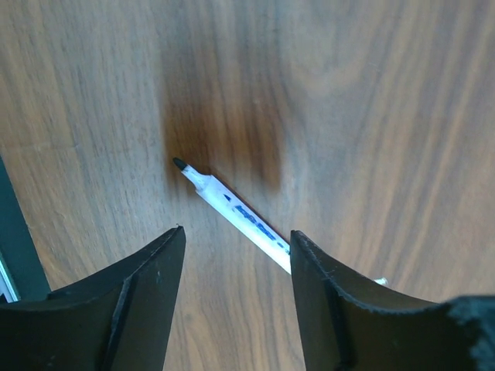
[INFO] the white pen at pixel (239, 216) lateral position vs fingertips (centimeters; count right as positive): 0.1
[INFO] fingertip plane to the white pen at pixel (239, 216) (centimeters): 1.9
